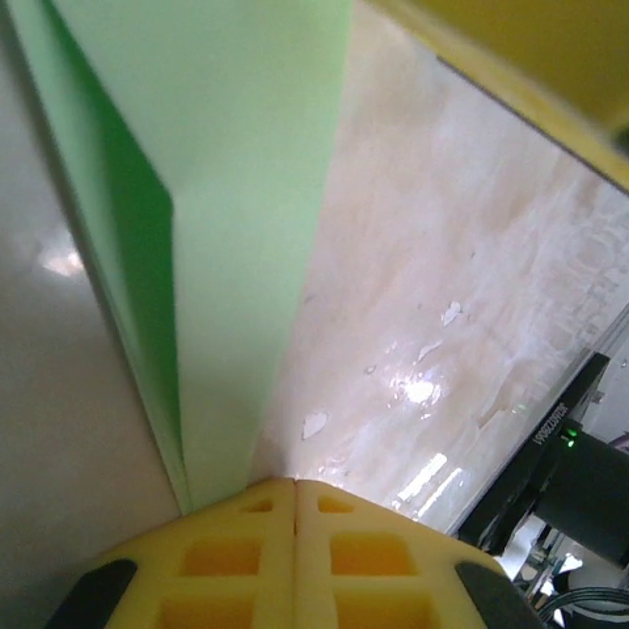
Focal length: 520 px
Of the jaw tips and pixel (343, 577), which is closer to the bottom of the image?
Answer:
pixel (343, 577)
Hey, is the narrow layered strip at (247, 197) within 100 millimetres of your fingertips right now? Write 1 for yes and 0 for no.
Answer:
1
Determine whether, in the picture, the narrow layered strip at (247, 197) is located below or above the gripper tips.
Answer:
above
